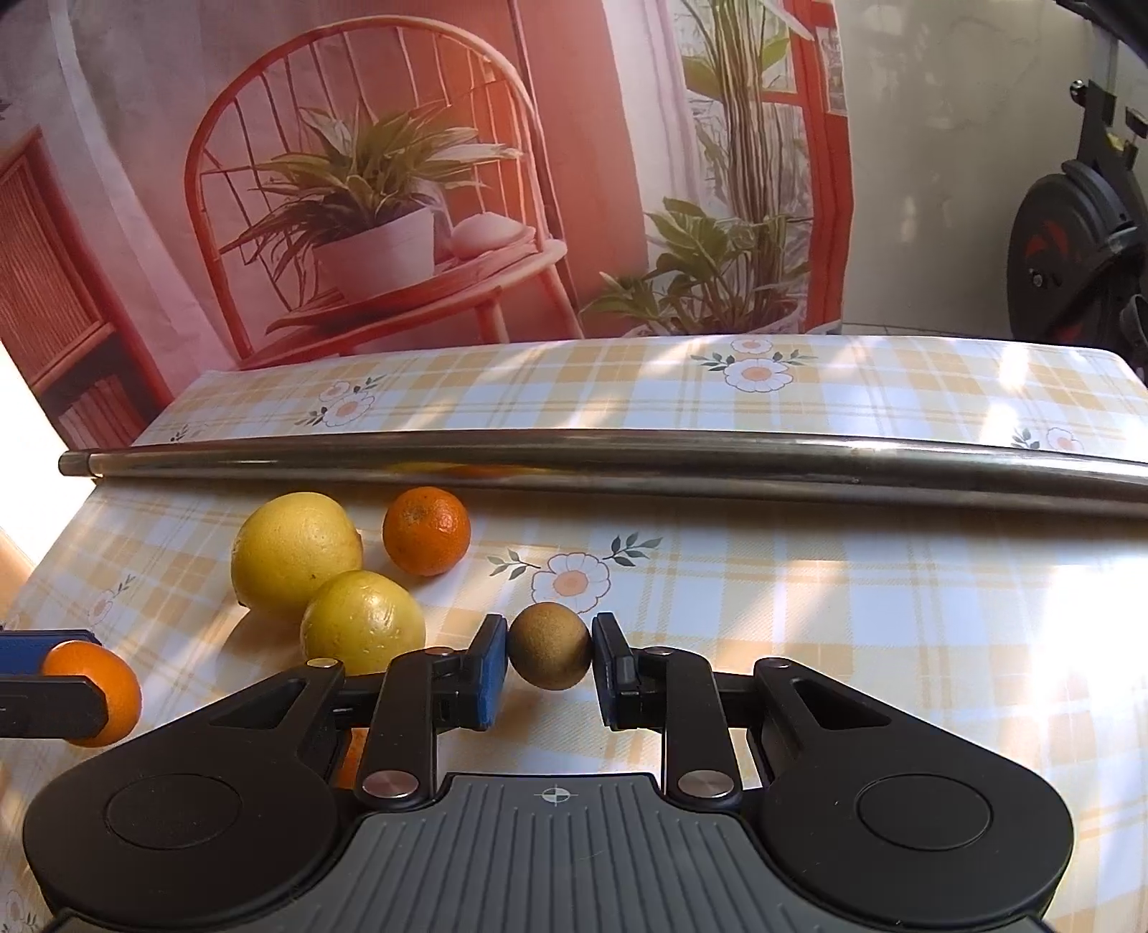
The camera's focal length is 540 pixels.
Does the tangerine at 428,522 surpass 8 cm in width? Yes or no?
no
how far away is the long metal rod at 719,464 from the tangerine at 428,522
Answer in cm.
~11.7 cm
